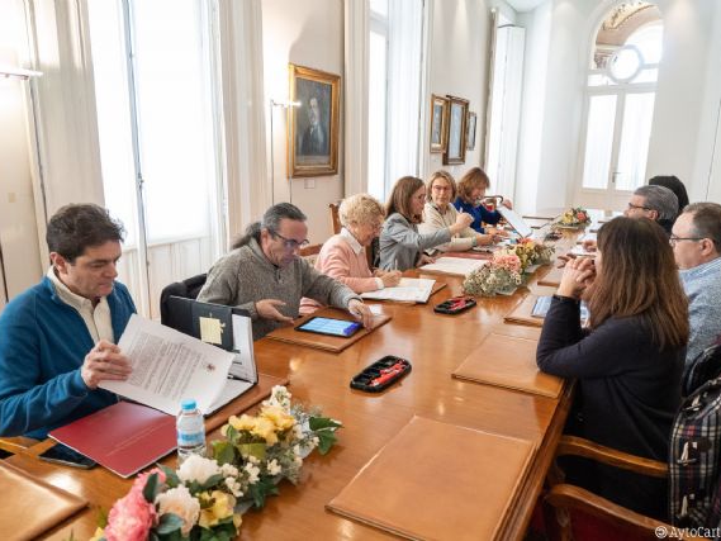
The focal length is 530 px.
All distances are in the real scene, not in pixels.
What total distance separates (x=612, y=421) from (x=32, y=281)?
2932 millimetres

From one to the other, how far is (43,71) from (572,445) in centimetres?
306

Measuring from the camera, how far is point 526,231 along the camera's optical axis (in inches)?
169

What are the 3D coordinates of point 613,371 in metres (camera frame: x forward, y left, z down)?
(1.62, -0.78, 0.31)

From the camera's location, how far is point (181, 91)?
3919 millimetres

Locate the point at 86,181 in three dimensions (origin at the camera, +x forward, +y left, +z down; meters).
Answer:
(3.06, 1.60, -0.52)

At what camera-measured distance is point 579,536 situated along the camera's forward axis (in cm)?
151

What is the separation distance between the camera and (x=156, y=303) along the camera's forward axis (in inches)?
154

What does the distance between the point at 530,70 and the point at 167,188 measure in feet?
26.9

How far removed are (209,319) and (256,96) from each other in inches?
116

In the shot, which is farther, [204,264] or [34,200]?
[204,264]

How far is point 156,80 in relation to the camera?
3731 millimetres

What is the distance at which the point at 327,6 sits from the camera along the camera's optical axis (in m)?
5.13

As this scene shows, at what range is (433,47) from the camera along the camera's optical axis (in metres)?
7.23

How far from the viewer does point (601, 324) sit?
166cm

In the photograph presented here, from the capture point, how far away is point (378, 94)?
6.79m

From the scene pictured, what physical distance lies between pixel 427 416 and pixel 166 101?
3298 mm

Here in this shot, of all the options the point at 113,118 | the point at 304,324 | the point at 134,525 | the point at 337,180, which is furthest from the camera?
the point at 337,180

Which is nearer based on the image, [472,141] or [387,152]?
[387,152]

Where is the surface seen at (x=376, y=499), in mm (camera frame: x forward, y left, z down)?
(1045, -33, 454)

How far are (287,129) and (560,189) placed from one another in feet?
22.4

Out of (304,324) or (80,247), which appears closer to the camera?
(80,247)

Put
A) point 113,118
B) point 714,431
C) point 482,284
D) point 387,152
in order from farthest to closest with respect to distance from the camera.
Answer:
point 387,152
point 113,118
point 482,284
point 714,431
